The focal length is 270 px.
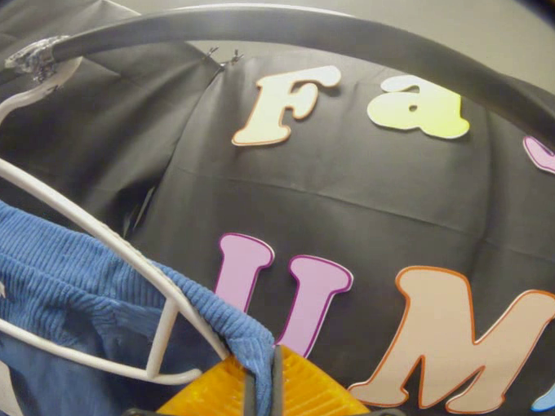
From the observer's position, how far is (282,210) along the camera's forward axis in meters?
0.500

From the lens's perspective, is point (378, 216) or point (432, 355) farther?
point (378, 216)

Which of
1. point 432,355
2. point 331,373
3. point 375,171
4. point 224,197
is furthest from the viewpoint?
point 224,197

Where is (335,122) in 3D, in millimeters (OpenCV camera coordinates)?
(131, -224, 554)

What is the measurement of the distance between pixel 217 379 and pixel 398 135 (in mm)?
543

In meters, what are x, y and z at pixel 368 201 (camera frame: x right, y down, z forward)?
(0.161, -0.017, 0.438)

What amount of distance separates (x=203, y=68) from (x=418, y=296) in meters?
1.066

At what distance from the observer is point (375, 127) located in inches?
19.94

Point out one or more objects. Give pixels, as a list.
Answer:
- blue garment (68, 299)
- rail (362, 34)
- white hanger (52, 210)

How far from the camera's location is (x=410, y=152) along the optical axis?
0.448 m

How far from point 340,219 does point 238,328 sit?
35.8 cm

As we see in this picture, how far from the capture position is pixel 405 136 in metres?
0.469

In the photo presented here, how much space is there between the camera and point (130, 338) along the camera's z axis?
12.3 cm

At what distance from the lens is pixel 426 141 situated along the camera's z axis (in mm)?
445

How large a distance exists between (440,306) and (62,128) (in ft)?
3.232

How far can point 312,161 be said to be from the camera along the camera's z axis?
0.524m

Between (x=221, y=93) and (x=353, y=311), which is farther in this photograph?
(x=221, y=93)

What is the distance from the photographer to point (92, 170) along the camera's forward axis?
56.9cm
